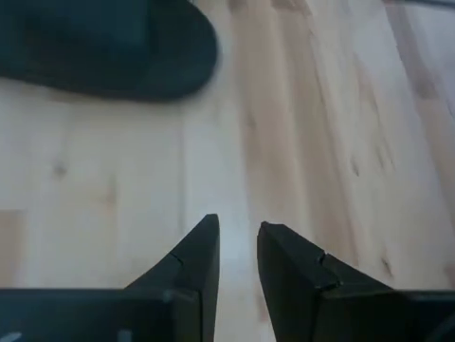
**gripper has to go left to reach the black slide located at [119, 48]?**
yes

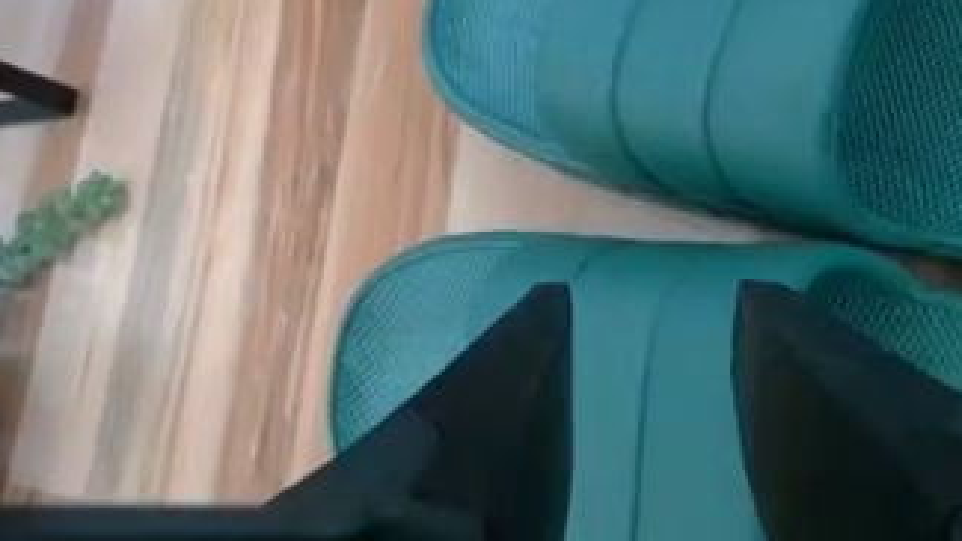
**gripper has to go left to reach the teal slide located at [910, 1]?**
no

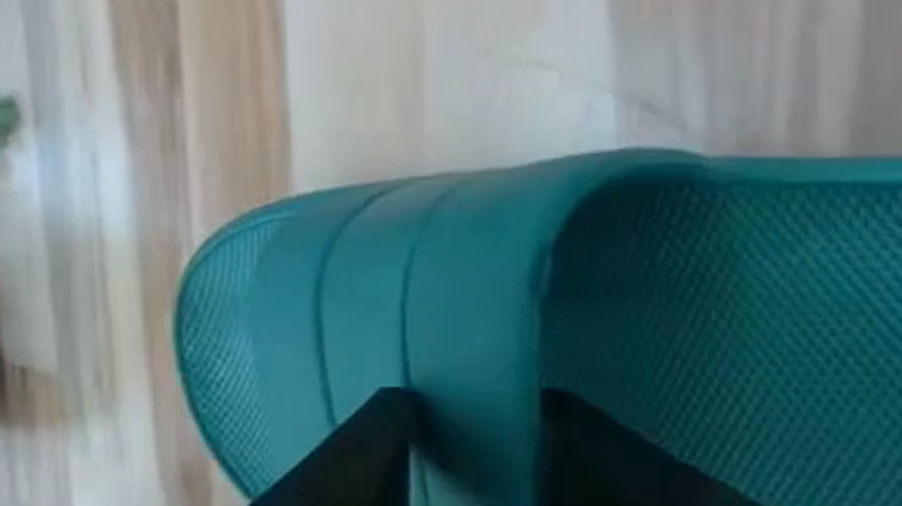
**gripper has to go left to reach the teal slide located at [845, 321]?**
no

